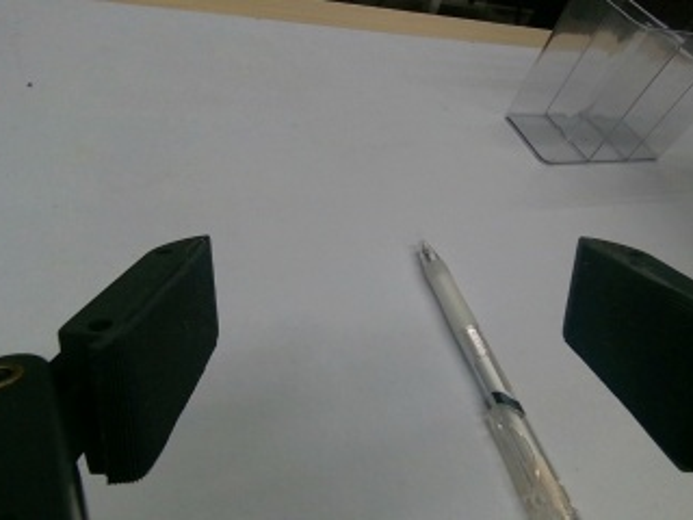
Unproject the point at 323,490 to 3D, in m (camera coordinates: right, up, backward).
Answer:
(-0.008, -0.080, -0.163)

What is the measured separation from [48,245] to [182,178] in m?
0.069

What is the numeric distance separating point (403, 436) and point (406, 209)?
13.0cm

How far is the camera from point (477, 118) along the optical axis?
1.148 feet

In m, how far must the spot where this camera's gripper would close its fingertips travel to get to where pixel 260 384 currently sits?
0.097

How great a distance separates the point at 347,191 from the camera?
0.869 feet

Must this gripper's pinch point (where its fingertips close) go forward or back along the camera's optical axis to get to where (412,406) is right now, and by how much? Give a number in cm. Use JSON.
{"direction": "forward", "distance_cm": 7.9}

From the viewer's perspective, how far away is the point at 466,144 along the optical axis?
0.324 m

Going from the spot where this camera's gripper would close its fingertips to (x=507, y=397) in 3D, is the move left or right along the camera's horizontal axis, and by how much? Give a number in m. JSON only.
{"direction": "right", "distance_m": 0.053}

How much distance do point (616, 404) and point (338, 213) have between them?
0.164 m

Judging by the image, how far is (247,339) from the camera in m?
0.194

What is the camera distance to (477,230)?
0.269 meters

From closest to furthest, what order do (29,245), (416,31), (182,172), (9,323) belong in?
(9,323) → (29,245) → (182,172) → (416,31)

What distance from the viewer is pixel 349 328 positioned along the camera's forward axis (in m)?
0.207

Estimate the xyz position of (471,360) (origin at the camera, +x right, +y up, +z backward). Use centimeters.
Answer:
(5.5, -4.4, -20.5)

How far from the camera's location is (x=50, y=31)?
30.1 centimetres

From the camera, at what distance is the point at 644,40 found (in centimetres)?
28.4

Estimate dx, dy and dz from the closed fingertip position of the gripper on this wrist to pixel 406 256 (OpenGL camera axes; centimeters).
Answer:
(1.7, 0.4, -13.2)

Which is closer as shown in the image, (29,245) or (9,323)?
(9,323)

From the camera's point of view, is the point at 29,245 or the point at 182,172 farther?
the point at 182,172

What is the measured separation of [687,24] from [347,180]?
28.1 cm

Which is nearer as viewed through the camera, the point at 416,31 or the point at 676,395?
the point at 676,395

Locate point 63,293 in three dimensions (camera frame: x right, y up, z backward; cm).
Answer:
(-11.2, -1.3, -18.9)

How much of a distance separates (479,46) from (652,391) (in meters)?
0.424

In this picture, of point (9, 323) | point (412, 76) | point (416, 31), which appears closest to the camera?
point (9, 323)

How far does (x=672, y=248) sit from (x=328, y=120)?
0.792 feet

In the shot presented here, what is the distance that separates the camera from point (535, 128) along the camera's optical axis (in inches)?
14.01
